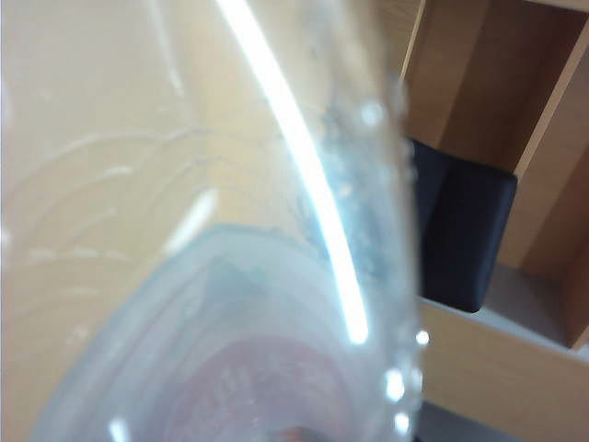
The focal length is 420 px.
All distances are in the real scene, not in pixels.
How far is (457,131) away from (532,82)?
262mm

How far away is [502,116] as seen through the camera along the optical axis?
4.576 ft

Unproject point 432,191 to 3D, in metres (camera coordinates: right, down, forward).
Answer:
(0.333, -0.070, 1.055)

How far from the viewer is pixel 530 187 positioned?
144.7 centimetres

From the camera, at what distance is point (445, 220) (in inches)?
41.45

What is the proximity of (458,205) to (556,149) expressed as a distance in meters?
0.580

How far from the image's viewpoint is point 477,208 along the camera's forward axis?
1018mm

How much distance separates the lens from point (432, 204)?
106.2 cm

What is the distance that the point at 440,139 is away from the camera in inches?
59.10

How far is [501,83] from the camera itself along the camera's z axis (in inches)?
53.18

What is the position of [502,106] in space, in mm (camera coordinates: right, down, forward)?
(666, -372, 1380)

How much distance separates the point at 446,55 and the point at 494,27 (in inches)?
6.08

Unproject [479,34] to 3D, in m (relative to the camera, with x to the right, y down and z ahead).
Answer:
(0.562, -0.578, 1.313)

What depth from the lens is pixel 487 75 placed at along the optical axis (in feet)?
4.448

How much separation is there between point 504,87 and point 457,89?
14.1cm

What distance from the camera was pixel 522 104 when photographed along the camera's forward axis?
1.357 metres
